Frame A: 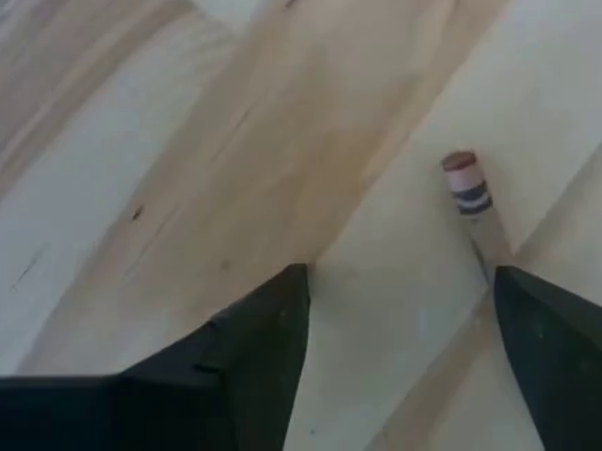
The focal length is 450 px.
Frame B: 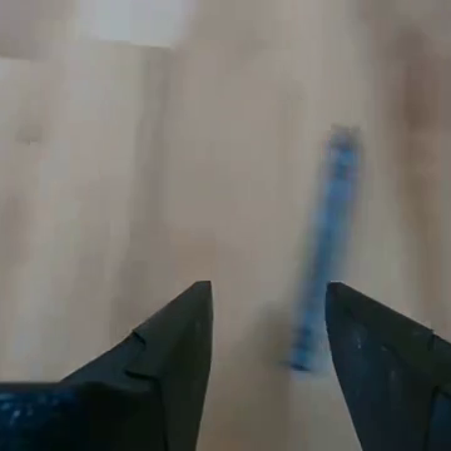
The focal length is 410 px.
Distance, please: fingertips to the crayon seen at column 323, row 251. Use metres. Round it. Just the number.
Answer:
0.04
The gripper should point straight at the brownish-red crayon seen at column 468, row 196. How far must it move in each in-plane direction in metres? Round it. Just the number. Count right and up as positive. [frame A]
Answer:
(0.02, 0.02)
